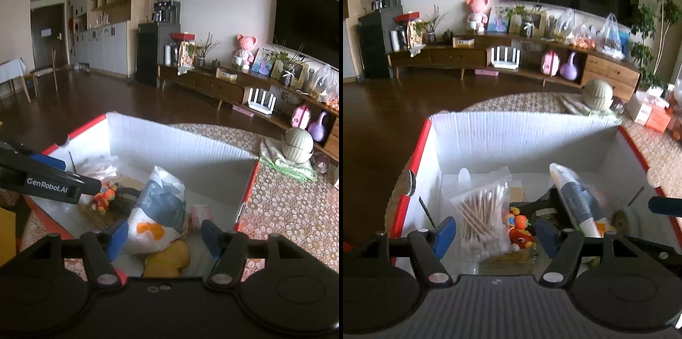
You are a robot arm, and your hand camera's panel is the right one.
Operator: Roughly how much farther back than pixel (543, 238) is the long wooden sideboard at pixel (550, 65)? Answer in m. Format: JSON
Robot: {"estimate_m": 1.32}
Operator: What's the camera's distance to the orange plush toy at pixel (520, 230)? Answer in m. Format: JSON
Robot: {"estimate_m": 0.19}
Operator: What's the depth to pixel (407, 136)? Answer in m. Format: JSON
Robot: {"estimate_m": 1.15}
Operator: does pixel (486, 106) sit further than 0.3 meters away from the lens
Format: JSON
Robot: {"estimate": true}
